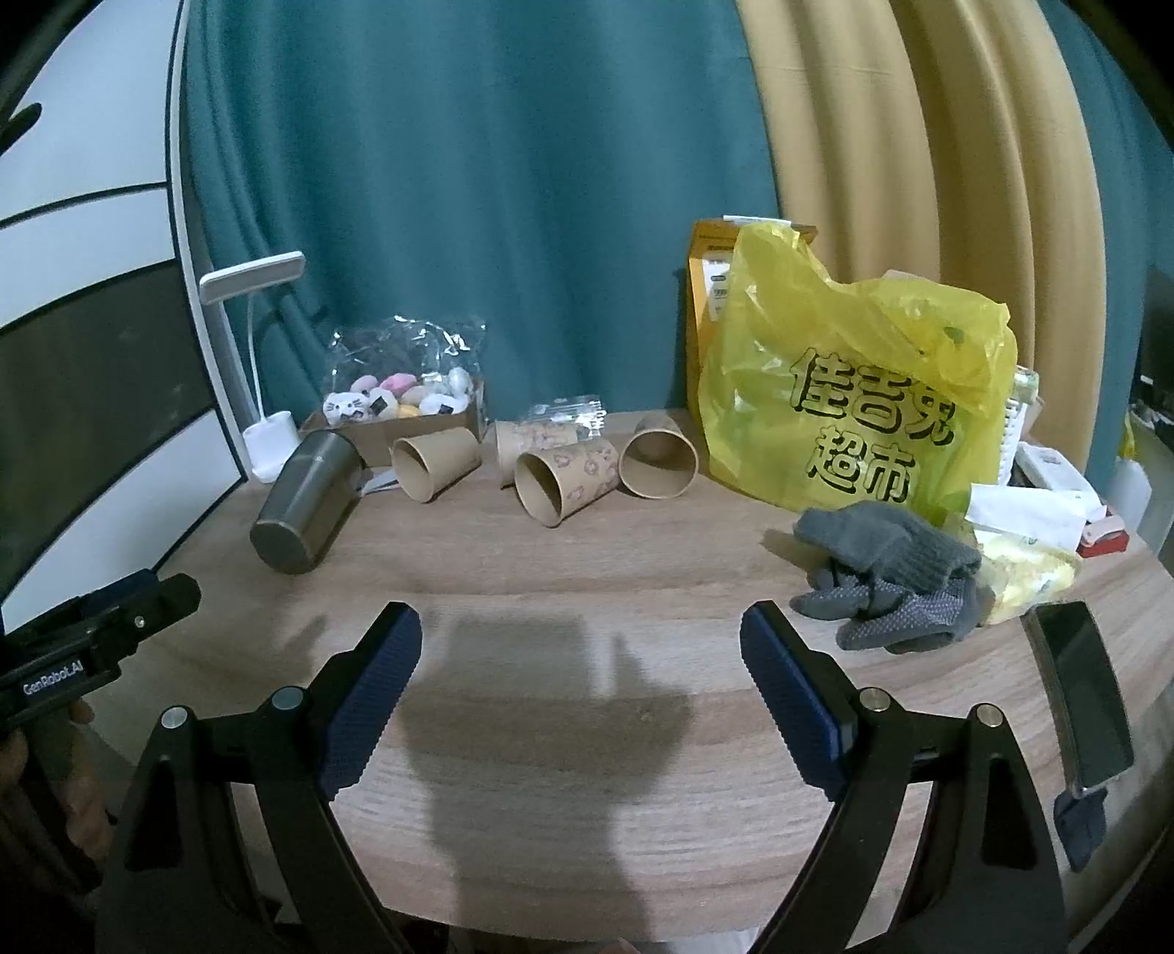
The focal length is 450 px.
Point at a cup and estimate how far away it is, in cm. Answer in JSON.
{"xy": [560, 481], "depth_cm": 38.8}
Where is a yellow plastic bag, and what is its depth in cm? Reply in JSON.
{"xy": [833, 395], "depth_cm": 35.6}
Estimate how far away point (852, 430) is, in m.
0.341
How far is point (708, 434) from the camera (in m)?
0.439
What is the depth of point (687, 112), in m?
0.402
